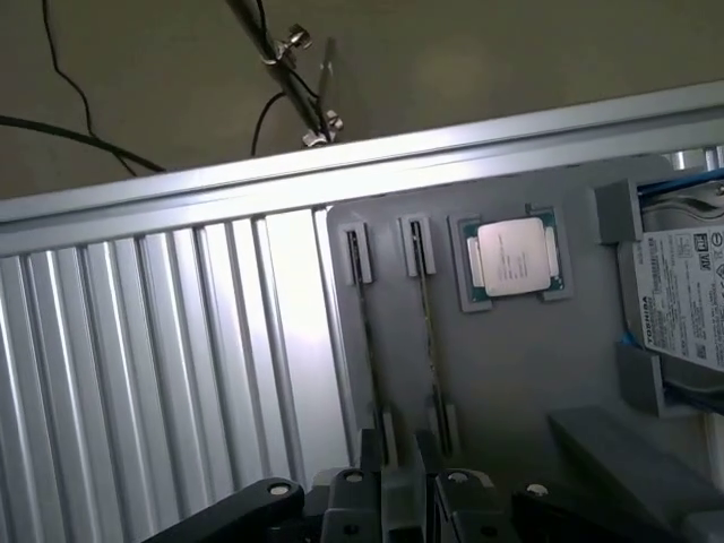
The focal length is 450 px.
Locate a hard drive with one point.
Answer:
(678, 295)

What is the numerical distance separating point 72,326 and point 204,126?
3.076ft

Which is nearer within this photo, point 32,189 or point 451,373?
point 451,373

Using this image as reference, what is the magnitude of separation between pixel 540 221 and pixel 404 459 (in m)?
0.162

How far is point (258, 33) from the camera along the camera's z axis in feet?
1.290

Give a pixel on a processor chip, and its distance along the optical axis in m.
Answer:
(514,258), 0.252 m

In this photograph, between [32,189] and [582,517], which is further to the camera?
[32,189]

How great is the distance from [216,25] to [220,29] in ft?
0.049

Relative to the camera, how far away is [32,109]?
3.760 feet

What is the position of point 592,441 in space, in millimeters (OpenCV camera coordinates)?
(116, 83, 221)

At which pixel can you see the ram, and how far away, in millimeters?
(427, 328), 268 millimeters

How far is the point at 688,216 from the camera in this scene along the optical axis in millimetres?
192

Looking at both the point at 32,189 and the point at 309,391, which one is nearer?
the point at 309,391

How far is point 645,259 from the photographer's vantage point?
0.226 m

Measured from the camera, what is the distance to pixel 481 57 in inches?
42.95

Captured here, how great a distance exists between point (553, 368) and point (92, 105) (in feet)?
4.205

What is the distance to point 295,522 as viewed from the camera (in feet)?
0.292

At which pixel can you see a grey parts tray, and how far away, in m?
[533,372], 0.265 m

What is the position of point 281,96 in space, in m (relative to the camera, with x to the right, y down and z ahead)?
(-0.197, -0.444, 1.092)

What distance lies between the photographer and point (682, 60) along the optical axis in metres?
1.059

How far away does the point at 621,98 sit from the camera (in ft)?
0.879
